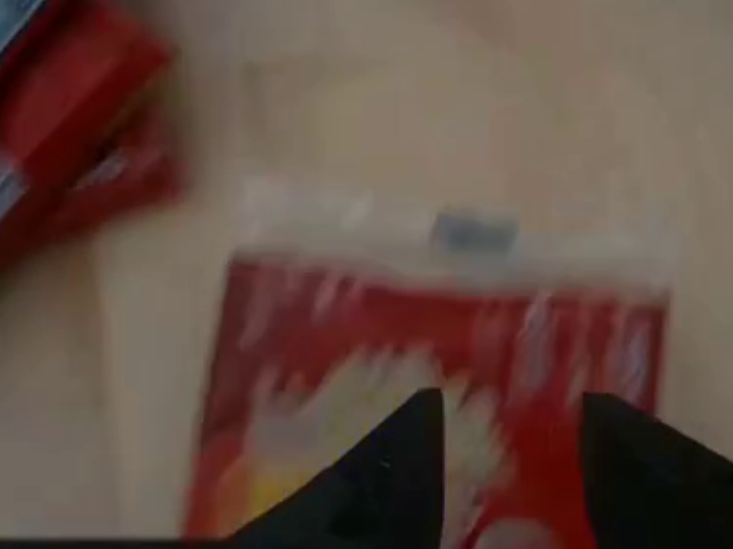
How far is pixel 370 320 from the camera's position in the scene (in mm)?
160

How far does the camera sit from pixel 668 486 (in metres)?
0.065

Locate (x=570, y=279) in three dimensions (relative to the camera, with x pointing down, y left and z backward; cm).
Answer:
(0.1, -5.3, -16.1)

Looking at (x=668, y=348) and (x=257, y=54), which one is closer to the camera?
(x=668, y=348)

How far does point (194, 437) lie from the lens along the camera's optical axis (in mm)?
172

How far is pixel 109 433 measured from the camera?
178 mm

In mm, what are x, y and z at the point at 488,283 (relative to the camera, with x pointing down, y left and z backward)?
(2, -32, -162)

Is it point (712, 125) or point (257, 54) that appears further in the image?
point (257, 54)

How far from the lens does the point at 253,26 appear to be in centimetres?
20.3

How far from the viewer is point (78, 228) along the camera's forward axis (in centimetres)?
19.3

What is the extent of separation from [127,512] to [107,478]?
0.010 m

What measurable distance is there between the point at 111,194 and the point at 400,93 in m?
0.084

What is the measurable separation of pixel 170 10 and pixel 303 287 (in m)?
0.105

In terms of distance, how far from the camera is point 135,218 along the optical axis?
0.195 m

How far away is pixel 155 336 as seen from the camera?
183 millimetres

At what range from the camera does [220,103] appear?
198 mm

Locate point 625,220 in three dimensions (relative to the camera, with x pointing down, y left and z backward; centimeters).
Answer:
(-1.5, -7.0, -16.6)

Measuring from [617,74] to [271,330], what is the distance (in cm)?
12.0

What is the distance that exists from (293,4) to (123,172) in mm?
72

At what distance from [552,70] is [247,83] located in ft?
0.292
